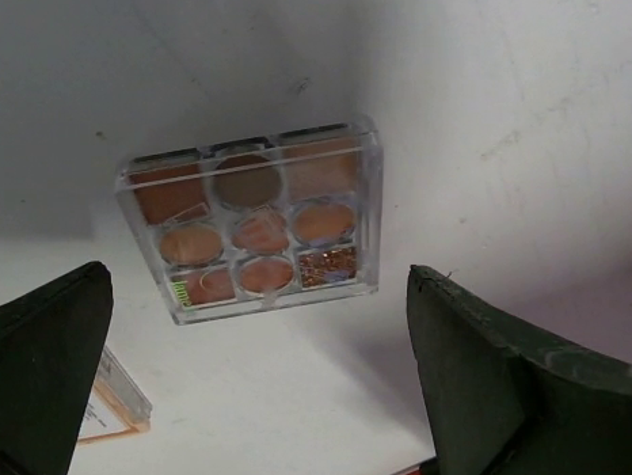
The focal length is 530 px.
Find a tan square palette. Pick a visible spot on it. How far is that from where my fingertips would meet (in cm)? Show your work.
Where the fingertips would meet: pixel (256, 275), depth ≈ 14.9 cm
Tan square palette: pixel (254, 224), depth ≈ 16.2 cm
Ahead = object depth - fingertip depth = 16.2 - 14.9 = 1.3 cm
Right of the fingertips ≈ -0.1 cm
Down from the fingertips ≈ -1.4 cm
Distance = sqrt(ahead^2 + right^2 + down^2) = sqrt(1.3^2 + (-0.1)^2 + (-1.4)^2) = 1.9 cm
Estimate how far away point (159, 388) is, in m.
0.234
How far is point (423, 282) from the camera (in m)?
0.131
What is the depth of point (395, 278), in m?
0.196
